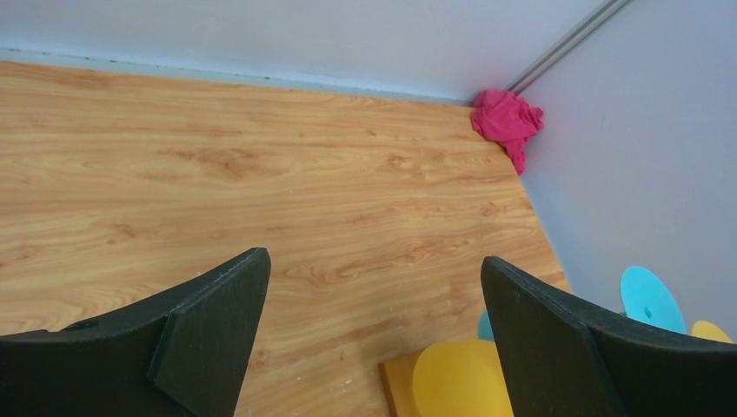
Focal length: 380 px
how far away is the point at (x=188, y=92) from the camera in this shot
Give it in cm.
56.3
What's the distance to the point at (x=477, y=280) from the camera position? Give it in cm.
70.0
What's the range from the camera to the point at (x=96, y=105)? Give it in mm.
488
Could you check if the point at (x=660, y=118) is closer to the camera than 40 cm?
no
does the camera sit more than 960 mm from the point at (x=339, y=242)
no
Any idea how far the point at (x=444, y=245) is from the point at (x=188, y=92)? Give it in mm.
496
